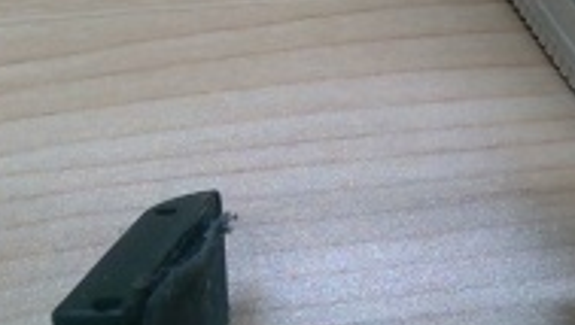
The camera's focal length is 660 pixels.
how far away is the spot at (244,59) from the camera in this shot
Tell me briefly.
The spot at (244,59) has a depth from the camera of 13.9 cm.
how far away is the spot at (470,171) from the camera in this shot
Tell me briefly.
The spot at (470,171) has a depth from the camera of 12.0 cm.
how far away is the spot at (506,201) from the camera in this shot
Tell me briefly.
The spot at (506,201) has a depth from the camera of 11.6 cm.
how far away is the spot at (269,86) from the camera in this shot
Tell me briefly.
The spot at (269,86) has a depth from the camera of 13.5 cm.
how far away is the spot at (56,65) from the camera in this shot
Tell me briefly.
The spot at (56,65) has a depth from the camera of 14.3 cm.
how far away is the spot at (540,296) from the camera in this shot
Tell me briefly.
The spot at (540,296) has a depth from the camera of 10.6 cm.
